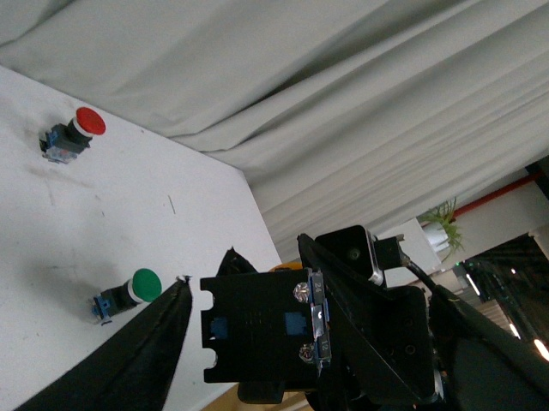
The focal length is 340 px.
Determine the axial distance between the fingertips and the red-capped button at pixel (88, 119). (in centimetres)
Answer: 32.9 cm in the pointing direction.
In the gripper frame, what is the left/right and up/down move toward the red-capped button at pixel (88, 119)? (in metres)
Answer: The sideways and vertical offset from the gripper's axis to the red-capped button at pixel (88, 119) is 0.231 m to the left and 0.039 m down.
